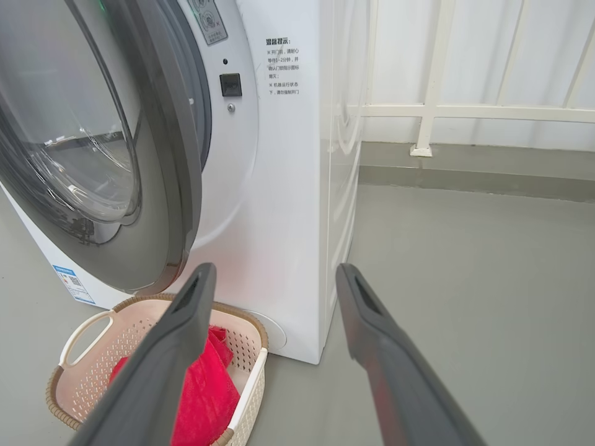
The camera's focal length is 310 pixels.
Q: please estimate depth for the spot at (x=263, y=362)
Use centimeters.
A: Approximately 40.9 cm
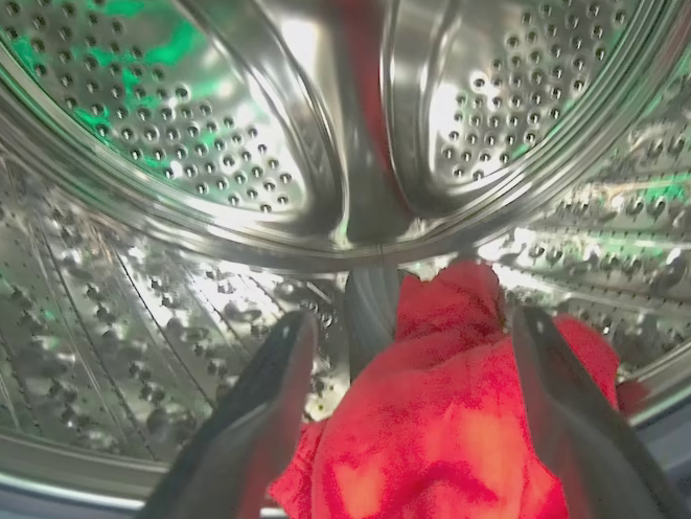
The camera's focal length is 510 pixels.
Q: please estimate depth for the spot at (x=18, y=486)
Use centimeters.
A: Approximately 18.4 cm
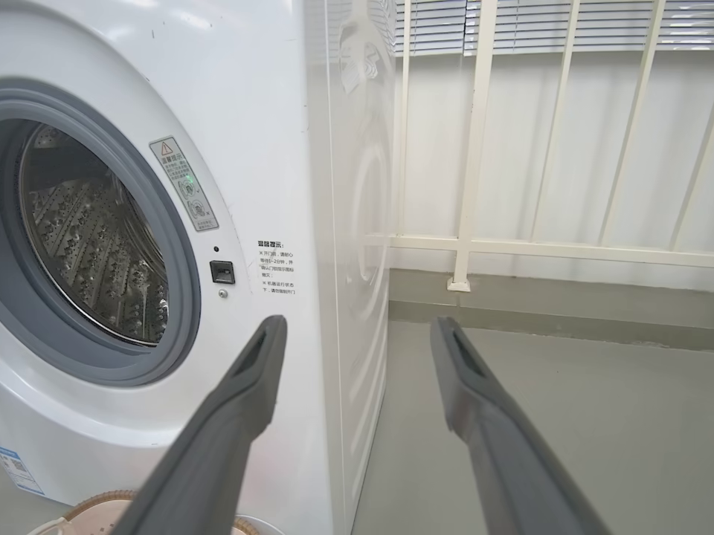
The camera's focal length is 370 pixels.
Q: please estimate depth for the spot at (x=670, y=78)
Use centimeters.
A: Approximately 107.8 cm
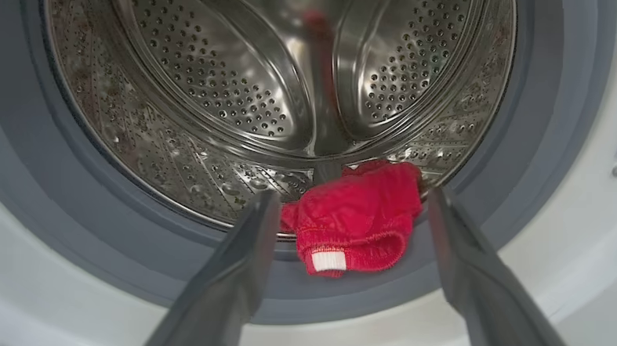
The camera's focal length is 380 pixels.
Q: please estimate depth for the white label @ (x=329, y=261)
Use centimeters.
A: Approximately 28.7 cm
